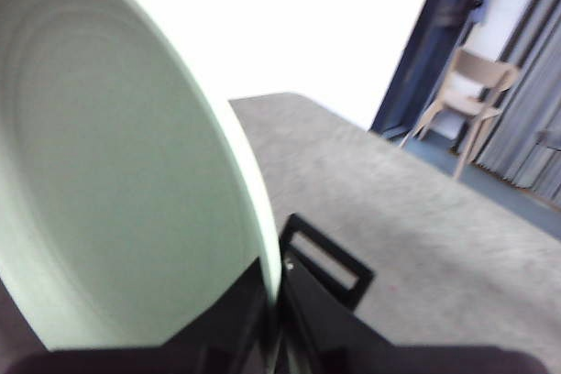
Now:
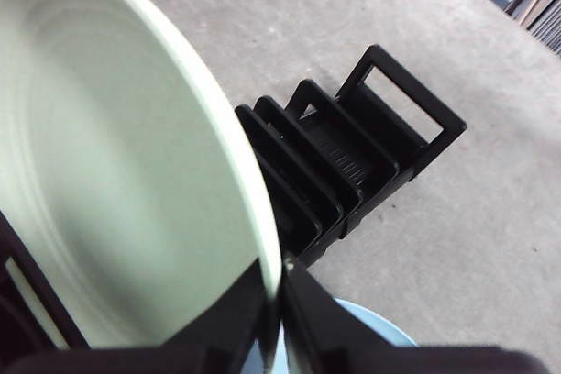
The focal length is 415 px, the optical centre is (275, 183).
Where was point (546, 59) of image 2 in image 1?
[466, 196]
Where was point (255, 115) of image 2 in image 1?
hidden
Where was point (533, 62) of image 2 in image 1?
[453, 202]
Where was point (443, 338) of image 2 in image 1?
out of view
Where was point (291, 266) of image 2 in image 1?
on the gripper
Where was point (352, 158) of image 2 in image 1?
hidden
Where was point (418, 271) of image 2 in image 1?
out of view
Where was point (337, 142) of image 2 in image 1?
hidden
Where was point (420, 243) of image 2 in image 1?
out of view
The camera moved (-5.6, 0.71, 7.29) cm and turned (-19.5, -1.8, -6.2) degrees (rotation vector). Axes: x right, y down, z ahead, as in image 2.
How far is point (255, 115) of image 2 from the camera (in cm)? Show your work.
Same point in image 1: hidden, so can't triangulate
Estimated depth ≈ 30.7 cm
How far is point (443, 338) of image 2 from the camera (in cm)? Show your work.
Same point in image 1: out of view, so can't triangulate
Estimated depth ≈ 33.5 cm
